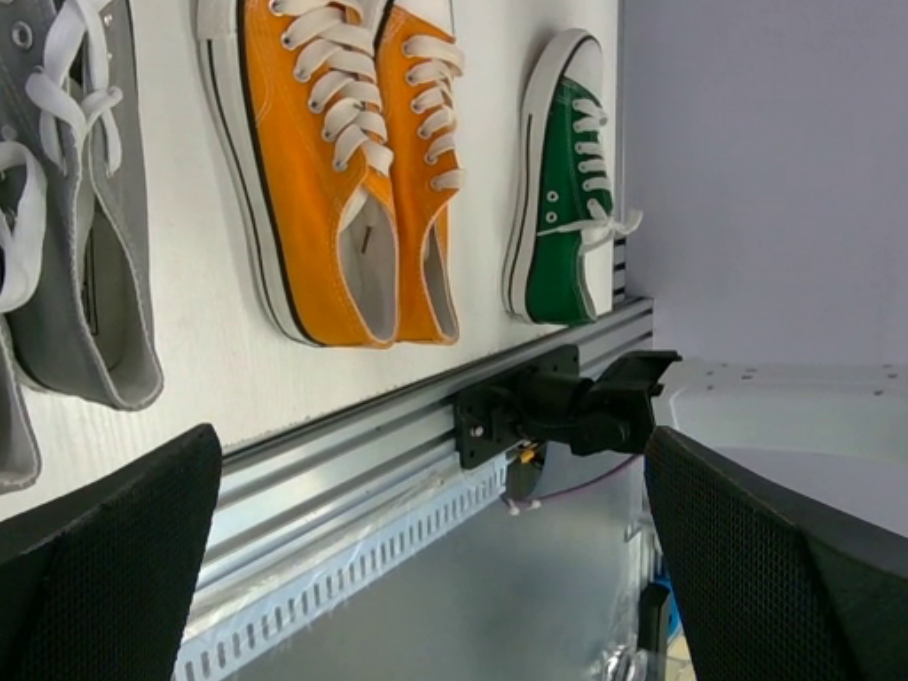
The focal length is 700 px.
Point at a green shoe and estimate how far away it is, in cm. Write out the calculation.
Location: (564, 203)
Opposite edges: (562, 323), (595, 42)
Apparent span = sqrt((595 - 562)**2 + (323 - 42)**2) = 283 px
Physical span ~ 25.1 cm
Distance from the camera = focal length * physical span / apparent span = 700 * 25.1 / 283 = 62.1 cm
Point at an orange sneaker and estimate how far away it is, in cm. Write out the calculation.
Location: (286, 39)
Opposite edges: (225, 150), (383, 123)
Apparent span = sqrt((383 - 225)**2 + (150 - 123)**2) = 160 px
Physical span ~ 8.7 cm
Distance from the camera = focal length * physical span / apparent span = 700 * 8.7 / 160 = 38.1 cm
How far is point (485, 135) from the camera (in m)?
0.57
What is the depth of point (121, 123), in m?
0.28
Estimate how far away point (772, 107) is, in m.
0.74
